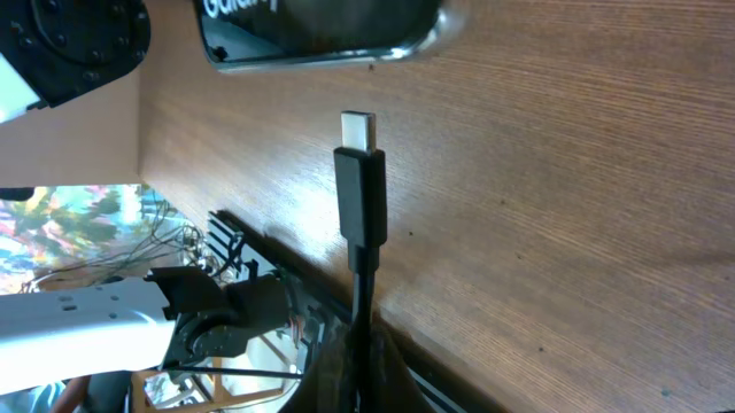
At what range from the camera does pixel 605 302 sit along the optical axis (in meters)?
0.241

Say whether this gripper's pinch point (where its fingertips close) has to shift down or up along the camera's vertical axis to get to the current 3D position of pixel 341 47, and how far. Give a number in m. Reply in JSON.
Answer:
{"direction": "up", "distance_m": 0.059}

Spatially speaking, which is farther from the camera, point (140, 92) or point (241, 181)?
point (140, 92)

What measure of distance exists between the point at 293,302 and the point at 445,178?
0.717ft

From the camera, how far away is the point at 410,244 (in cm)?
34.0

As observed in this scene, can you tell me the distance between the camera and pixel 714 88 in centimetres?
19.7

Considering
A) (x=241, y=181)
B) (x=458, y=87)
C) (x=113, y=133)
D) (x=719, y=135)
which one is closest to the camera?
(x=719, y=135)

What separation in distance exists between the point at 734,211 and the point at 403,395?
23.7cm

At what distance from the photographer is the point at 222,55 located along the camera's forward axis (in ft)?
0.275

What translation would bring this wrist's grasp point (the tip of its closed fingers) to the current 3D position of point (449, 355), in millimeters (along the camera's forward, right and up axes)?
(229, 75, -96)

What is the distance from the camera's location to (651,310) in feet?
0.739

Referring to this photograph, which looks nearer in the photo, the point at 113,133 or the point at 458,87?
the point at 458,87

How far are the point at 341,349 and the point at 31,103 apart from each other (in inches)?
7.66

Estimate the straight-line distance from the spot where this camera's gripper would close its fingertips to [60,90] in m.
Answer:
0.189

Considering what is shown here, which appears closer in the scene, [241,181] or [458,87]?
[458,87]

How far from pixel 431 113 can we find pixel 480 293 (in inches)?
6.04

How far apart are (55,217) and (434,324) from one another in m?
2.482

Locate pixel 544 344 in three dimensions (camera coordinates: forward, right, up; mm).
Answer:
(269, 131, -101)

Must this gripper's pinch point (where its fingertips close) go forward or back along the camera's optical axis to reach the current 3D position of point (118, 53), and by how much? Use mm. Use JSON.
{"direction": "forward", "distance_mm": 87}

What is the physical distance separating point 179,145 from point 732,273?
701 millimetres

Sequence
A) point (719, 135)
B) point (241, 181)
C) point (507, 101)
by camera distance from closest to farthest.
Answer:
point (719, 135)
point (507, 101)
point (241, 181)

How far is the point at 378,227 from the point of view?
0.278 feet

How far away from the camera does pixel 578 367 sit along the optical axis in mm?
255

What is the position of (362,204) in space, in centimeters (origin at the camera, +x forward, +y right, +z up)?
(8.1, 0.0, 0.0)

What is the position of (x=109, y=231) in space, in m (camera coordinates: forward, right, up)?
(2.256, -1.554, -0.158)

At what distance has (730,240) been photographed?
0.653 ft

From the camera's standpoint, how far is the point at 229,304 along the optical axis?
355 millimetres
